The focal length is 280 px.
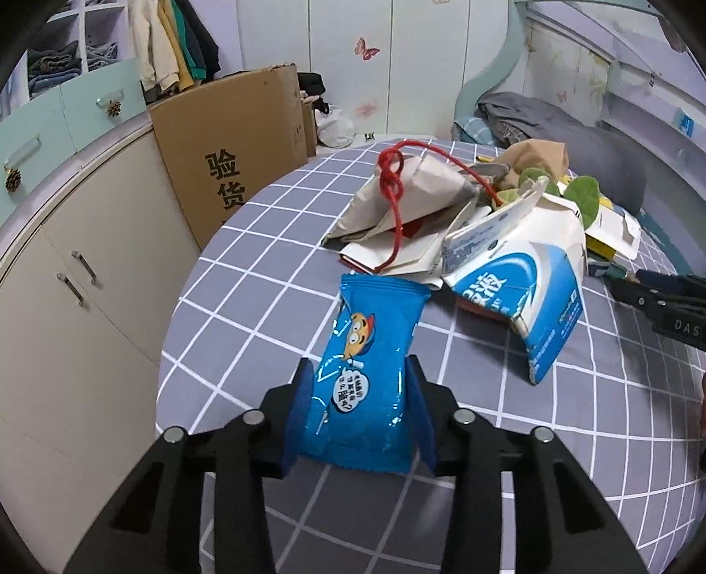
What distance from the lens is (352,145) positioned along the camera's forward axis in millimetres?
1202

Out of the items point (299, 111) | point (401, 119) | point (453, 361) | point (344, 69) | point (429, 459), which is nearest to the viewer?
point (429, 459)

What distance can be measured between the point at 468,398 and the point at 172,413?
0.505 feet

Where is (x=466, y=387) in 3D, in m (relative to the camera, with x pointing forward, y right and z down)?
(0.121, 0.056, 0.049)

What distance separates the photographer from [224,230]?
0.218 meters

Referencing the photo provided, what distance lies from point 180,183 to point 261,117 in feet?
1.230

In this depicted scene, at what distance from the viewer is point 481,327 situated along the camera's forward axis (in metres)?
0.144

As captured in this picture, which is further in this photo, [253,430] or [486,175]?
[486,175]

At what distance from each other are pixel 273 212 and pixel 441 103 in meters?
1.463

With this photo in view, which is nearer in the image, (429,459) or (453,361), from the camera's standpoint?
(429,459)

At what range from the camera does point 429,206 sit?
0.140 meters

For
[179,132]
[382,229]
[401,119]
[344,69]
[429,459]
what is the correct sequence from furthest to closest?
[401,119] → [344,69] → [179,132] → [382,229] → [429,459]

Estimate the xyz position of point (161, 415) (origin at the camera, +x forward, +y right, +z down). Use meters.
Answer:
(0.111, -0.105, 0.069)

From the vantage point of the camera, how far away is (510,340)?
13.7 cm

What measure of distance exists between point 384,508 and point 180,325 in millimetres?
156

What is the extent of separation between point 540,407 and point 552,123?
52.85 inches

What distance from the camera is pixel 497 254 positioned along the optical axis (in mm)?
134

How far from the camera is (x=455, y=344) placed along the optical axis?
0.452 feet

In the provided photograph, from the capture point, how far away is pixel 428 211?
0.464 feet

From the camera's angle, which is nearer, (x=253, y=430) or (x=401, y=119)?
(x=253, y=430)

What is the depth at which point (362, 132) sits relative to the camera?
1344 millimetres

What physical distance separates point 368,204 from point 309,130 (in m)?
1.116

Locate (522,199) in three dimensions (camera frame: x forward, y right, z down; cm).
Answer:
(13.1, 9.8, -5.1)
